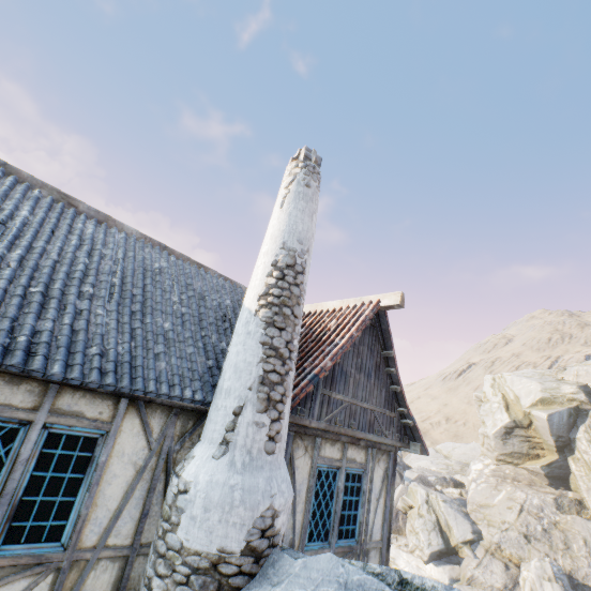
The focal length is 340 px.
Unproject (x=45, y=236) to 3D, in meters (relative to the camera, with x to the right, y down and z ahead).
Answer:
(-3.85, -0.91, 5.24)

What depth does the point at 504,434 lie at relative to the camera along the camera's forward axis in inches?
1215

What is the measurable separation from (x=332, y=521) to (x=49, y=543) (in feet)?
14.7

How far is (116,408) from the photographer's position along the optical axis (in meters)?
4.59

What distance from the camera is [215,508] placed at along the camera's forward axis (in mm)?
4048

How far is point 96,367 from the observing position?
4.15m

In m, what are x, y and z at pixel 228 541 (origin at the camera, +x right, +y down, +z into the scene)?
(-0.78, 2.85, 3.96)

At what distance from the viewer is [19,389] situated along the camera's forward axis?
3.90 metres

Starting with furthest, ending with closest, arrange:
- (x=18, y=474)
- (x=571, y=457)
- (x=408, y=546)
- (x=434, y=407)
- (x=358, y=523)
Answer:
1. (x=434, y=407)
2. (x=571, y=457)
3. (x=408, y=546)
4. (x=358, y=523)
5. (x=18, y=474)

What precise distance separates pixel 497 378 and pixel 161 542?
39312 mm

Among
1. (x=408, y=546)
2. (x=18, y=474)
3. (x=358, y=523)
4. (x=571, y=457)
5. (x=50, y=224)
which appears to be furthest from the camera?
(x=571, y=457)

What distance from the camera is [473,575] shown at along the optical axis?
22.4 meters

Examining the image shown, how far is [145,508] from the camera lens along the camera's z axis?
4.65m

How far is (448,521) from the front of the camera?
84.1 ft

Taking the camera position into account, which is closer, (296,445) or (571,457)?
(296,445)

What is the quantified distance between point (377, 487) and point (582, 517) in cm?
2795

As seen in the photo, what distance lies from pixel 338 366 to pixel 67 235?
535 centimetres

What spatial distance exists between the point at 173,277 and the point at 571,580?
1194 inches

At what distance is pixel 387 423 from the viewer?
7.76 metres

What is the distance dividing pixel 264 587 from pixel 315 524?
2.40 m

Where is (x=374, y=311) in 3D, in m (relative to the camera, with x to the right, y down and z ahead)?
(1.69, 0.34, 7.38)

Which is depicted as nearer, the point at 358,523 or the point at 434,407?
the point at 358,523

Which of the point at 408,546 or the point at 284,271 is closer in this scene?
the point at 284,271
